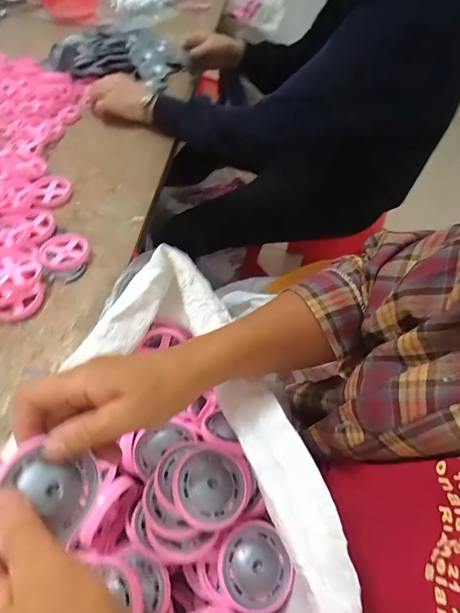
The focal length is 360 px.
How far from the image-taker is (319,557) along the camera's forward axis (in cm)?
22.5

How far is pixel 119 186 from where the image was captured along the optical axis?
0.60 m

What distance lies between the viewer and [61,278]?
487 mm

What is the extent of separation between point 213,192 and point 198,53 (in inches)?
18.13

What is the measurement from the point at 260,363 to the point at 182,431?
0.13 m

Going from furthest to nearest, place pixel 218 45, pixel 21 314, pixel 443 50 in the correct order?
pixel 218 45 > pixel 443 50 > pixel 21 314

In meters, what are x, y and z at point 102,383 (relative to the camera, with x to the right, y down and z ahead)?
(-0.083, 0.050, 0.230)

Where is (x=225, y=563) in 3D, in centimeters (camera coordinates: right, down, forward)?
(-0.3, 22.1, 30.6)

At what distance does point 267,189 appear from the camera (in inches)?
30.46

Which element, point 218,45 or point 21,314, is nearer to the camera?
point 21,314

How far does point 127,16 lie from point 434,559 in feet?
4.86

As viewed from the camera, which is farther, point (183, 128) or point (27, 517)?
point (183, 128)

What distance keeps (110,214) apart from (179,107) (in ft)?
0.93

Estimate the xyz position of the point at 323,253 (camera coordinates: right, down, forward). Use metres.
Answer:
(0.308, -0.176, 1.171)

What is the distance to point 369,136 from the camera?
0.70m

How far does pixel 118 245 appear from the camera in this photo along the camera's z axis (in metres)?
0.52

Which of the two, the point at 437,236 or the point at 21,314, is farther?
the point at 21,314

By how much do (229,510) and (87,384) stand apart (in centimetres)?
16.7

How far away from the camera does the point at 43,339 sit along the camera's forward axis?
43.2 cm

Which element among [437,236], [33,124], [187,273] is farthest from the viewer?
[33,124]

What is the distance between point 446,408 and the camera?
19.9 cm

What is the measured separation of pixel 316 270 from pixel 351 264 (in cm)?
58.0

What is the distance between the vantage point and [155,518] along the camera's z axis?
30.3 cm
